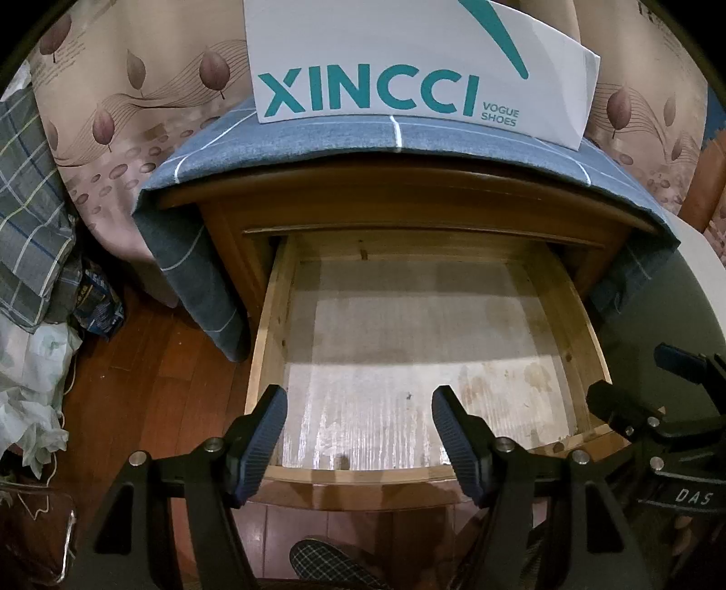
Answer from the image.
Prompt: Compute the depth of the blue checked cloth at (x=318, y=136) in camera coordinates. Use inches. Just the number.
Response: 4.7

Prompt: Between pixel (x=145, y=159) and pixel (x=306, y=405), which is further from where the shot was taken?
Response: pixel (x=145, y=159)

Prompt: What depth would a depth sensor at the camera report for pixel (x=555, y=236) (inches)? Just the number.
Response: 8.4

Prompt: i need the depth for pixel (x=483, y=178)
Use inches. Just the number.
Response: 5.7

Prompt: Camera distance of pixel (x=220, y=425) (inches)? Just the number.
Response: 19.4

Prompt: Camera distance of pixel (x=560, y=184) (inches)? Just the number.
Response: 5.6

